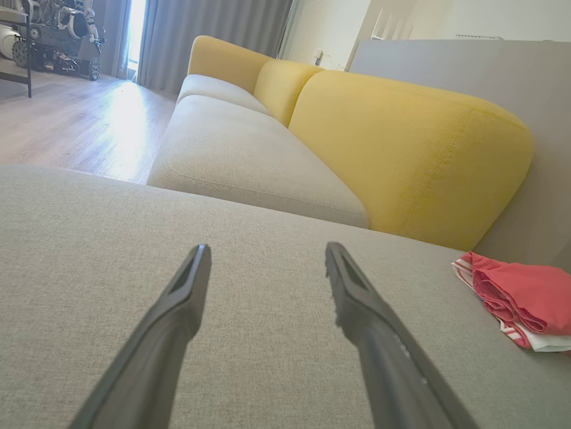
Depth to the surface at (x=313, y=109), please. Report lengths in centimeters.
140.4 cm
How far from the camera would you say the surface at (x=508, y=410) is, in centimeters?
26.9 cm
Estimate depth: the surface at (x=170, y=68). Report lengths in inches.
127.3 in
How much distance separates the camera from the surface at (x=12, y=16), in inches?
56.7 in
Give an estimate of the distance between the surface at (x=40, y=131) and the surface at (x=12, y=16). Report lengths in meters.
0.741 m
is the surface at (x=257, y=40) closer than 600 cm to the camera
Yep
